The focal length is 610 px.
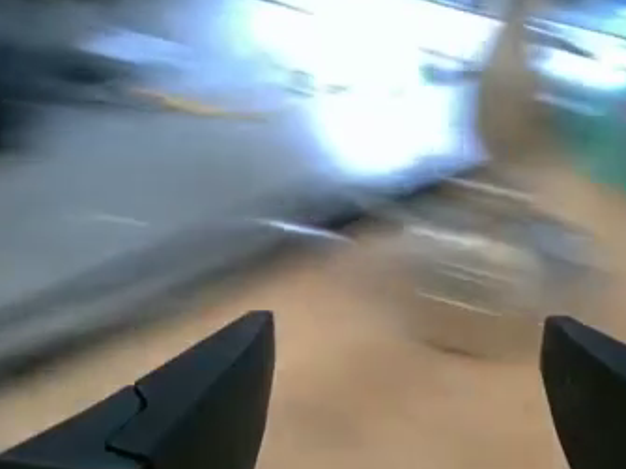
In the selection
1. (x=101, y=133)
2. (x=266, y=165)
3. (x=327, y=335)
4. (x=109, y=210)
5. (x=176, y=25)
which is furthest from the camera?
(x=176, y=25)

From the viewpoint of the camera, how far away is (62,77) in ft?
10.32

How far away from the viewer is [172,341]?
0.38 metres

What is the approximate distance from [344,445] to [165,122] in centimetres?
263.8

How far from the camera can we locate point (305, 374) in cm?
34.6

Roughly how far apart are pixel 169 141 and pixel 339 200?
226.8cm

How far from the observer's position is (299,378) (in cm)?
34.4

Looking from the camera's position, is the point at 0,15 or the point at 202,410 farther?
the point at 0,15

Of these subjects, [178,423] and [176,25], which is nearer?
[178,423]

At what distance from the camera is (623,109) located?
0.50 m

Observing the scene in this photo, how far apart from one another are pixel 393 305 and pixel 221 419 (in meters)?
0.29

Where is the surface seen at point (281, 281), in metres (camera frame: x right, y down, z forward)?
(-0.021, 0.032, 0.419)

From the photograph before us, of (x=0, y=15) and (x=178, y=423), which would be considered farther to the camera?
(x=0, y=15)

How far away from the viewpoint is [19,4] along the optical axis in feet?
10.88

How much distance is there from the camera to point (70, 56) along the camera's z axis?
328.3 centimetres

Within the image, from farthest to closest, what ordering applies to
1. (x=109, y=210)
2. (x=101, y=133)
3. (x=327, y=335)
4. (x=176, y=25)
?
(x=176, y=25), (x=101, y=133), (x=109, y=210), (x=327, y=335)

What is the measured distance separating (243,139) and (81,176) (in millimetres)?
661

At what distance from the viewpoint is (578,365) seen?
0.292ft

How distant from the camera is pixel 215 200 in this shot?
219.3 cm

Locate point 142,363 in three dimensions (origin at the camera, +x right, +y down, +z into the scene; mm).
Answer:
(-100, 76, 362)

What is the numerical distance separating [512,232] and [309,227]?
15.0 cm

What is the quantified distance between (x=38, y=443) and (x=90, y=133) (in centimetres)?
286.2

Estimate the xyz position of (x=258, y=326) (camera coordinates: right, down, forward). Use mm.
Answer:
(-9, 15, 99)
